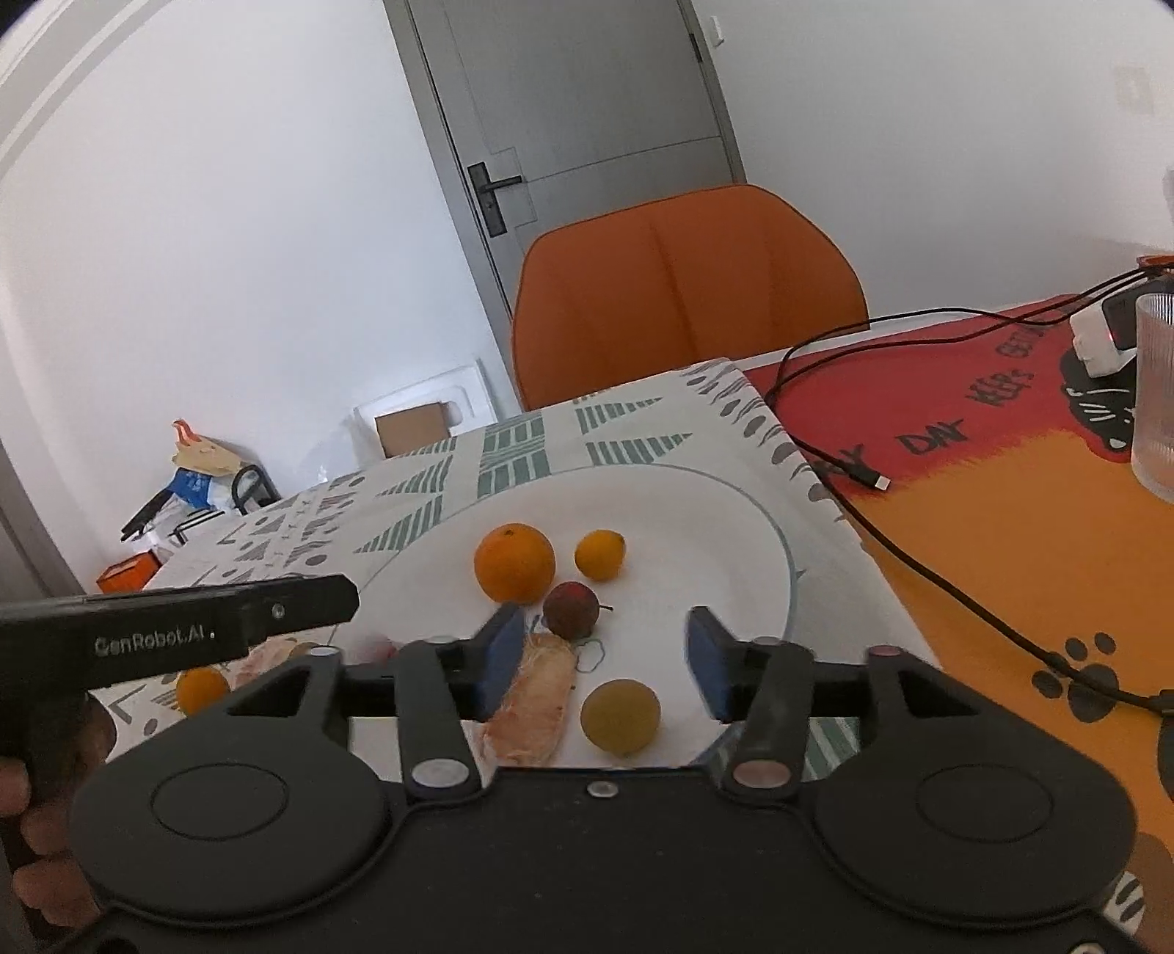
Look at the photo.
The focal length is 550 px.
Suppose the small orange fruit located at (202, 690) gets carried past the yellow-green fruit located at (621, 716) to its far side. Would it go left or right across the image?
right

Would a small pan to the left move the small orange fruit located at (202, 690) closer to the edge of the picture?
no

